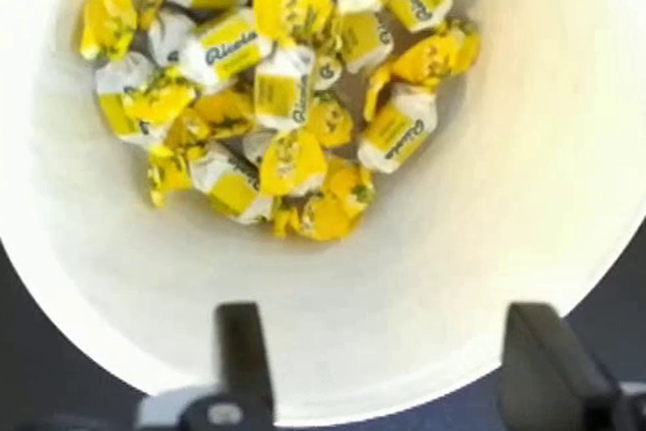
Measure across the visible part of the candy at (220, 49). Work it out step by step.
Physical size ≈ 2.2 cm
Edge pixels: (182, 72), (256, 29)
Apparent size = √((256 - 182)² + (72 - 29)²) = 86 px
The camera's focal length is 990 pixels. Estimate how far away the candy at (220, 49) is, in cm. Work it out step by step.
Distance from the camera = focal length · physical size / apparent size = 990 · 2.2 / 86 = 25.3 cm
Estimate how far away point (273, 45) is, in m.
0.25
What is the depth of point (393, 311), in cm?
27.2
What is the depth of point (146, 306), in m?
0.25
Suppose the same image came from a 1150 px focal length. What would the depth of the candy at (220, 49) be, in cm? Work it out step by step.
Distance from the camera = focal length · physical size / apparent size = 1150 · 2.2 / 86 = 29.4 cm
